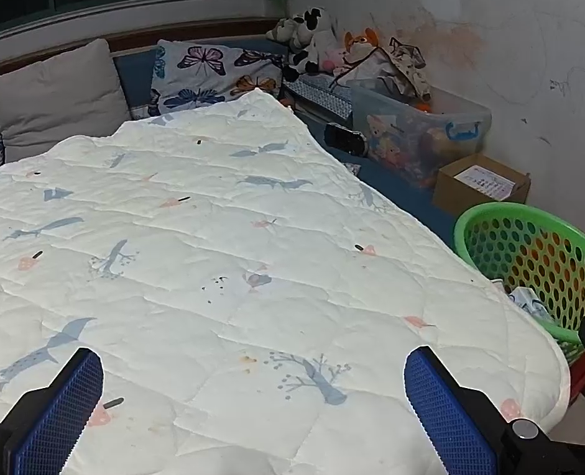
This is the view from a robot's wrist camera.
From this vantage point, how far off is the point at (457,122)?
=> 1.005 m.
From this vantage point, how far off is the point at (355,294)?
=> 0.314 m.
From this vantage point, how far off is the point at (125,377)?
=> 0.234 m.
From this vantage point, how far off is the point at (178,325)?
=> 0.277 m.
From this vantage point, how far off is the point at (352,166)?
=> 1.222 m.
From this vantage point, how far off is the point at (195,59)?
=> 1.528 m.
